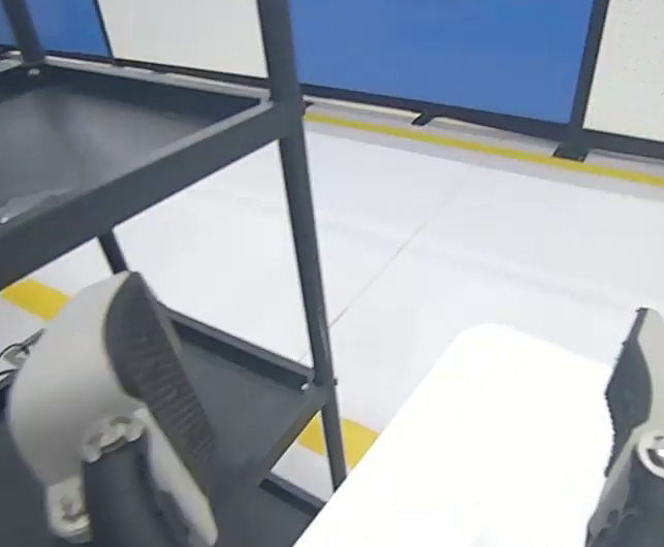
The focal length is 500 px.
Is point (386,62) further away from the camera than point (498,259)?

yes

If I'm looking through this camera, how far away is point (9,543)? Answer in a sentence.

Relative to the camera, point (9,543) sits at a depth of 0.51 m.

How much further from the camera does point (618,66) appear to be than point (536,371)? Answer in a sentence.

Seen from the camera, point (618,66) lies further off than point (536,371) by about 1.44 m.

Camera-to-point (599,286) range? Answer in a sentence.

Relative to the camera, point (599,286) sits at a depth of 1.35 m.

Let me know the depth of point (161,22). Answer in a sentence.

The camera is separated from point (161,22) by 2.80 m.

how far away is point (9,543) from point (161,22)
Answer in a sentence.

Point (9,543) lies at a distance from point (161,22) of about 2.89 m.

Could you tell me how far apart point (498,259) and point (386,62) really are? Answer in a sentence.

Measured point to point, point (498,259) and point (386,62) are 1.24 m apart.

